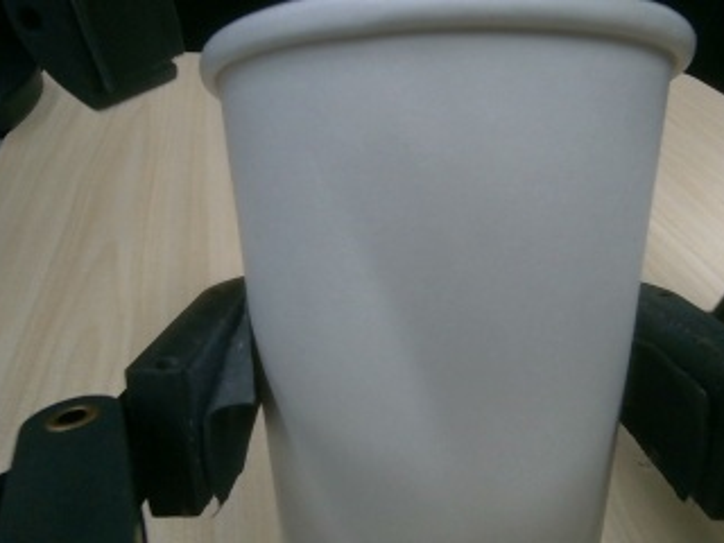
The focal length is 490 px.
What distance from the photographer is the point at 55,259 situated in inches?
8.73

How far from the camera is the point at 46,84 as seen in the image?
1.122 feet

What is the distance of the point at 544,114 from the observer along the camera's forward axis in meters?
0.043

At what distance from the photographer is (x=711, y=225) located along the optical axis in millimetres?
278

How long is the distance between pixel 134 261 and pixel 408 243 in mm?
207

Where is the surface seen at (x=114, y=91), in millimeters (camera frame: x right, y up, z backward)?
(-39, 28, -79)

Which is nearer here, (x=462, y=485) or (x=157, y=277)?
(x=462, y=485)

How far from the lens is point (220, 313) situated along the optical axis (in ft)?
0.230

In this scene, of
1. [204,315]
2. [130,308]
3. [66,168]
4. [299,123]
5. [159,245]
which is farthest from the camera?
[66,168]

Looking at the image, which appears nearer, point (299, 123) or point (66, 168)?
point (299, 123)

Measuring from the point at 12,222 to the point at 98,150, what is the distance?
0.227ft

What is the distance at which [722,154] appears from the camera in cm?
34.6

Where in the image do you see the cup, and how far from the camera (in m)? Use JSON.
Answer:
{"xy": [440, 193], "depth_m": 0.045}

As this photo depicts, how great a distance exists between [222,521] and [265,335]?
11.2 cm

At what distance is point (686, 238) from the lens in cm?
26.6

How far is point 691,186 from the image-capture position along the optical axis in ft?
1.010

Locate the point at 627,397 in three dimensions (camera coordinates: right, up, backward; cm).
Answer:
(4.1, -1.9, -7.3)

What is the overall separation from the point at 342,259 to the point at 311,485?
1.22 inches
